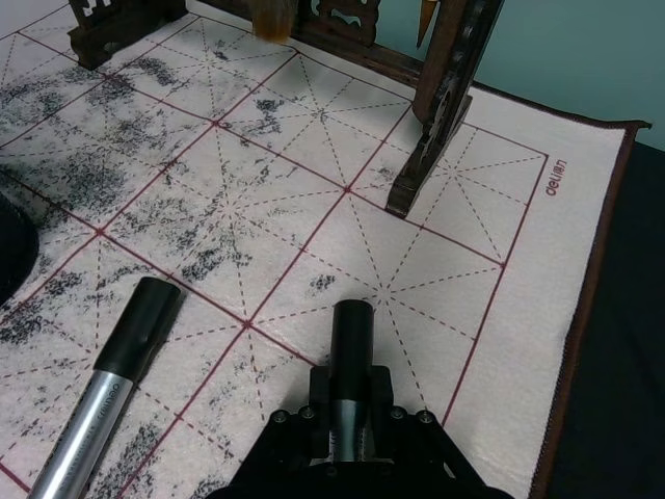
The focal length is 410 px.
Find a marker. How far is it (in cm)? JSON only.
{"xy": [139, 333], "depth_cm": 17.5}
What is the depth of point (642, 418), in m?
0.182
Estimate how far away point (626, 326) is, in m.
0.205
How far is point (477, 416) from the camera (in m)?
0.178
